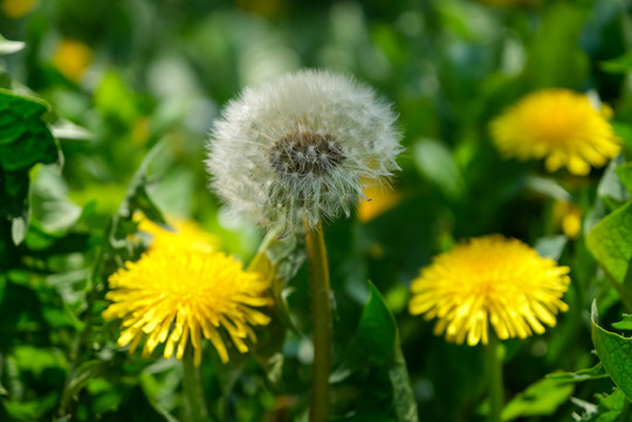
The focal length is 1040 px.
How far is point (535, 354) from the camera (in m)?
0.309
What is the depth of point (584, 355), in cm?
29.4
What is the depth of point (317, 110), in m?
0.249
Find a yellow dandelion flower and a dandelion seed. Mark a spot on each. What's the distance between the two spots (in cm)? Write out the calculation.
Yellow dandelion flower: at (186, 301), depth ≈ 24.5 cm
Dandelion seed: at (302, 148), depth ≈ 24.5 cm
Gap in the image plane ≈ 4.5 cm
Depth gap = 24.5 - 24.5 = 0.0 cm
Total distance = sqrt(gap in the image plane^2 + depth gap^2) = sqrt(4.5^2 + 0.0^2) = 4.5 cm
